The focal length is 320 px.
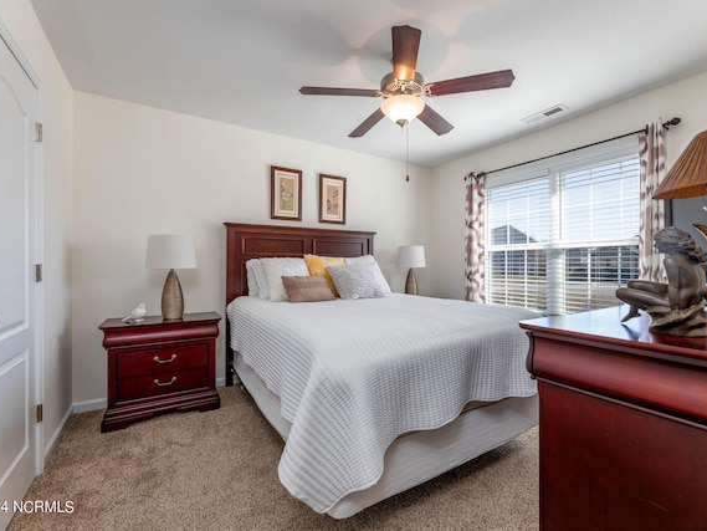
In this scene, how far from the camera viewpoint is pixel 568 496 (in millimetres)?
878

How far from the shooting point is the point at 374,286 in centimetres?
306

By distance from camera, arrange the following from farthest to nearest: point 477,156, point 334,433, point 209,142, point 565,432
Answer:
point 477,156, point 209,142, point 334,433, point 565,432

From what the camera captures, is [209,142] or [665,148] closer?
[665,148]

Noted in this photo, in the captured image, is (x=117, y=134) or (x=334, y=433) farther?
(x=117, y=134)

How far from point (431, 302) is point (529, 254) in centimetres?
175

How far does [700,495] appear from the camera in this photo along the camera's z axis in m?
0.65

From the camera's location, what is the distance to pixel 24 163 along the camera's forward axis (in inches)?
64.7

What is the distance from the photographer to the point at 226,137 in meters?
3.26

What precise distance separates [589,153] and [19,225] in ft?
13.9

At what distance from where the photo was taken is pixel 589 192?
3046 mm

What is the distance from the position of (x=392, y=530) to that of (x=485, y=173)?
3745mm

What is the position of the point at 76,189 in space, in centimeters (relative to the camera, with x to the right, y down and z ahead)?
(-227, -62, 266)

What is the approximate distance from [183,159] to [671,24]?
374 cm

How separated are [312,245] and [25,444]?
2.59m

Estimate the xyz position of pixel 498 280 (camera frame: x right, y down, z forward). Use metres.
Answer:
(1.84, 0.19, 3.96)

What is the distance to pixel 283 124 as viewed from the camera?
3264 millimetres

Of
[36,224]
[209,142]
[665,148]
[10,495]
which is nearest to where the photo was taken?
[10,495]

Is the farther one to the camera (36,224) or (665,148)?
(665,148)

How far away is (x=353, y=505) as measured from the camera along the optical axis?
1231mm

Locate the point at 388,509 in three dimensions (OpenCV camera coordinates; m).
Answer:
(0.17, 1.16, 1.51)

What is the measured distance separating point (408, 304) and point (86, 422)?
2.58 m

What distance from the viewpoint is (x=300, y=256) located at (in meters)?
3.55
